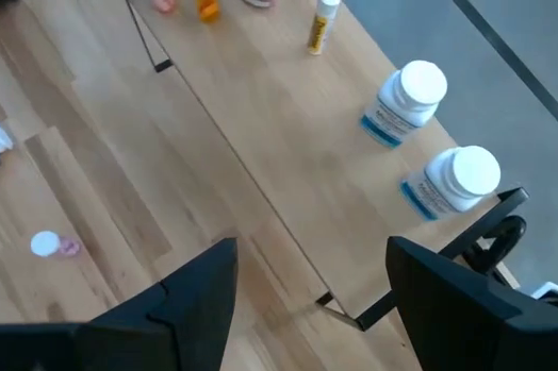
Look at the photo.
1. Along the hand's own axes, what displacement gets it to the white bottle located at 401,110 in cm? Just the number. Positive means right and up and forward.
8.6, 1.9, 19.3
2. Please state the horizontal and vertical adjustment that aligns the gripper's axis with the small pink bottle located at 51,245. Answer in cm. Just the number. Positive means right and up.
-26.3, -12.9
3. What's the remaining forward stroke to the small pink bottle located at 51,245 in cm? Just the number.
22.8
